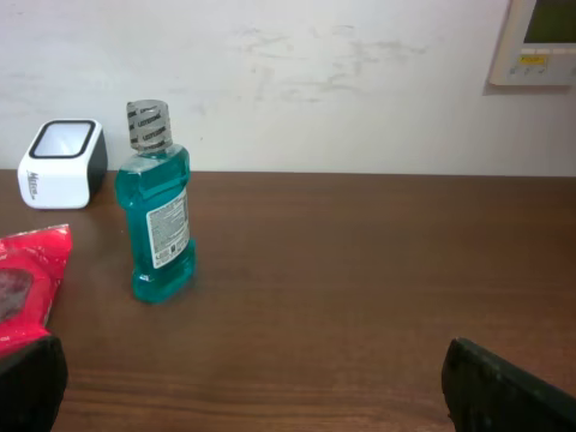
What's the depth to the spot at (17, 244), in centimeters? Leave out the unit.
35.0
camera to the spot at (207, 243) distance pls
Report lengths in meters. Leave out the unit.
0.443
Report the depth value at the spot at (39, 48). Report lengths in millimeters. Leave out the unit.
520
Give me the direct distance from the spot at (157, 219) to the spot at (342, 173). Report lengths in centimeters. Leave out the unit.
38.8
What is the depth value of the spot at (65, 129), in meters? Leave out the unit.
0.522
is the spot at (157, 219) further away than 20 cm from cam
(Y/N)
Y
